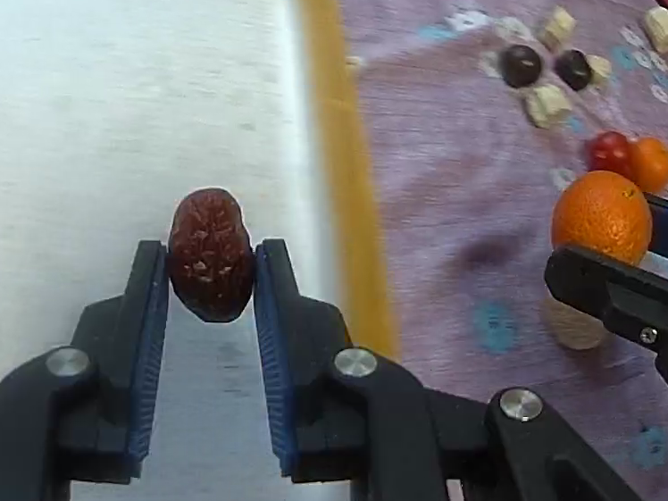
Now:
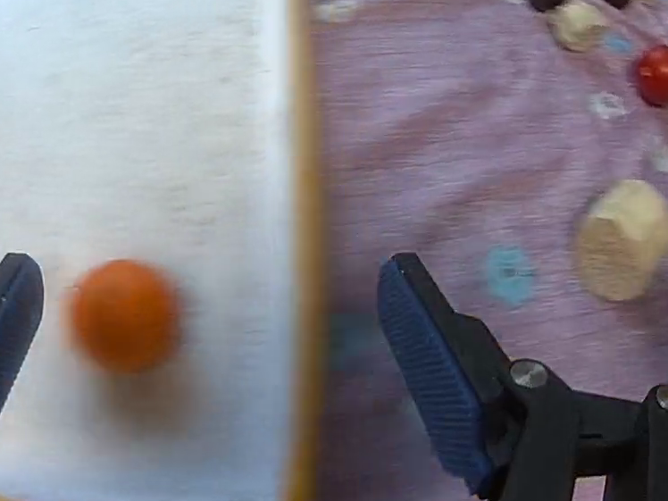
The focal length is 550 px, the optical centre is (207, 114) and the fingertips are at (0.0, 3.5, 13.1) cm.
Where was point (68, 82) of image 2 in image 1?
[78, 109]
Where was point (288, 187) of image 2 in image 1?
[322, 247]
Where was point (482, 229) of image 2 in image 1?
[473, 286]
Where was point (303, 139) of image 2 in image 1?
[341, 199]
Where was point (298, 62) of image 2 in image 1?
[330, 116]
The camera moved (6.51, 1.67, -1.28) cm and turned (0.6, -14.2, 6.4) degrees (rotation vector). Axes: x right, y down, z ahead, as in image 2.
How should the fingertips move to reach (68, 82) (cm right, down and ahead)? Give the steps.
In image 1: (78, 109)
Lens distortion: small
With the camera's turn undone = (78, 109) rotated by (-0.6, 14.2, -6.4) degrees = (217, 121)
Disparity in x = 217 − 68 = 149 px
Pixels from centre = 217 − 207 = 10 px
Depth = (focal length × move right − pixels from centre × move ahead) / disparity = (550 × 6.51 − 10 × (-1.28)) / 149 = (3580.5 − (-12.8)) / 149 = 3593.3 / 149 = 24.1 cm
Right of the camera = (x − centre x) × depth / focal length = (68 − 207) × 24.1 / 550 = -6.1 cm
Down from the camera = (y − centre y) × depth / focal length = (82 − 114) × 24.1 / 550 = -1.4 cm
Offset = (right, down, depth) − fingertips = (-6.1, -1.4, 24.1) − (0.0, 3.5, 13.1) = (-6.1, -4.9, 11.0) cm
Is that point where the fingertips would close? no
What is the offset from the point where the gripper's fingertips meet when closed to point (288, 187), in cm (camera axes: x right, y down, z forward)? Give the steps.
In image 1: (322, 247)
Lens distortion: small
With the camera's turn undone = (322, 247) rotated by (-0.6, 14.2, -6.4) degrees = (492, 243)
Disparity in x = 492 − 288 = 204 px
Pixels from centre = 492 − 207 = 285 px
Depth = (focal length × move right − pixels from centre × move ahead) / disparity = (550 × 6.51 − 285 × (-1.28)) / 204 = (3580.5 − (-364.8)) / 204 = 3945.3 / 204 = 19.3 cm
Right of the camera = (x − centre x) × depth / focal length = (288 − 207) × 19.3 / 550 = 2.8 cm
Down from the camera = (y − centre y) × depth / focal length = (187 − 114) × 19.3 / 550 = 2.6 cm
Offset = (right, down, depth) − fingertips = (2.8, 2.6, 19.3) − (0.0, 3.5, 13.1) = (2.8, -0.9, 6.2) cm
Is that point where the fingertips would close? no
